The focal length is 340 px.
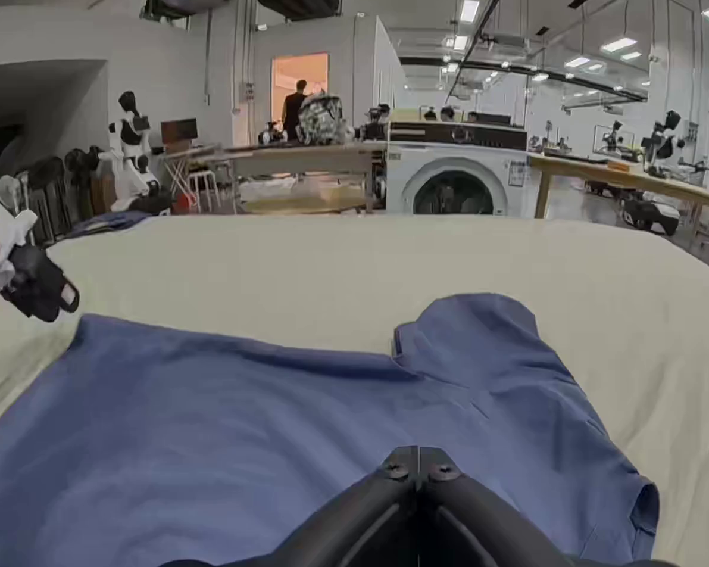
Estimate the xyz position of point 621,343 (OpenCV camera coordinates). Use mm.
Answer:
(332, 73, 328)

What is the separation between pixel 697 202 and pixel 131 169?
476.5cm

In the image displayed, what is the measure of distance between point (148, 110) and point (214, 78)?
1.396 meters

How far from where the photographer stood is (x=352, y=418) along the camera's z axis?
27.2 cm

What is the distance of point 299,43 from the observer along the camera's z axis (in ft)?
17.474

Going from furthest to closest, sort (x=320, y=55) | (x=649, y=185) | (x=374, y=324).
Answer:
(x=320, y=55), (x=649, y=185), (x=374, y=324)

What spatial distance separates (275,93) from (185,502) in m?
7.073

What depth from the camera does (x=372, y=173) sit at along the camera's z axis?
63.81 inches

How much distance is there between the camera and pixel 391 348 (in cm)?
36.3

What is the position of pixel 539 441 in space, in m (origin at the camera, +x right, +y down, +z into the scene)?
(0.145, 0.128, 0.223)

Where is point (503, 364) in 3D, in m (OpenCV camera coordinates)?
(0.140, 0.077, 0.291)

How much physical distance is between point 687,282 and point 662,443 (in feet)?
1.747

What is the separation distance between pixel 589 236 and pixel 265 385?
2.770 feet

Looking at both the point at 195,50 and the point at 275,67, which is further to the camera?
the point at 275,67

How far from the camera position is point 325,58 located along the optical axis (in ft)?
18.039

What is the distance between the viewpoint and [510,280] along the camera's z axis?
50.9 cm

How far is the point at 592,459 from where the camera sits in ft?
0.621

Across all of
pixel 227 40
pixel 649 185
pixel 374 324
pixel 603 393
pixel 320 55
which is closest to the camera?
pixel 603 393

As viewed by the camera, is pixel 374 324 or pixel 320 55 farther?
pixel 320 55

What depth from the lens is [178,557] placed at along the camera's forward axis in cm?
16.3

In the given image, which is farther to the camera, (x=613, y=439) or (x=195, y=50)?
(x=195, y=50)

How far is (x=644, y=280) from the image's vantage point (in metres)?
0.484

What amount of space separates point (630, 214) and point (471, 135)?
3344mm
